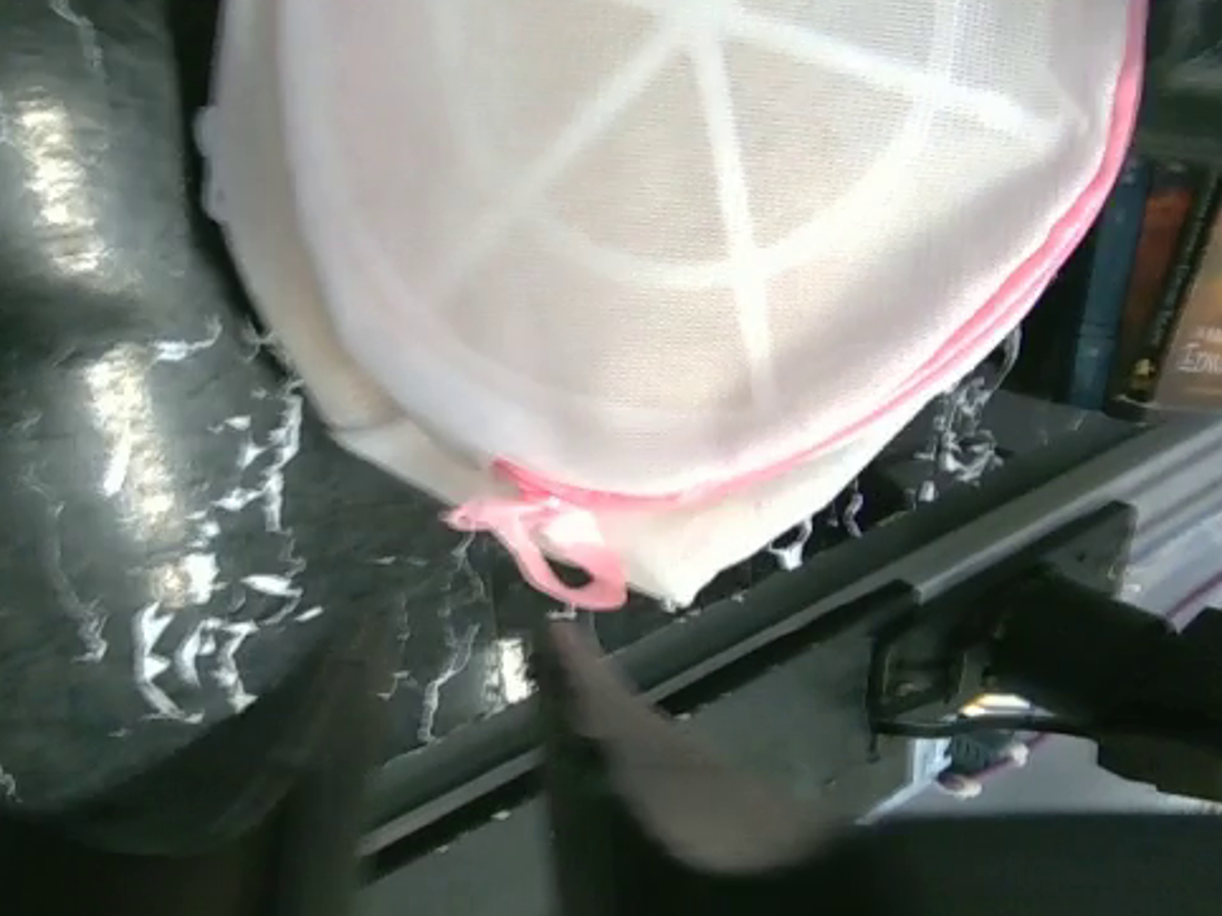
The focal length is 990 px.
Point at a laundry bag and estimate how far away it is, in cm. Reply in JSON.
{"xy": [628, 198], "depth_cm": 17.1}
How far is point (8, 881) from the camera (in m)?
0.036
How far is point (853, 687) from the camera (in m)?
0.442
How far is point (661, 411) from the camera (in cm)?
18.3
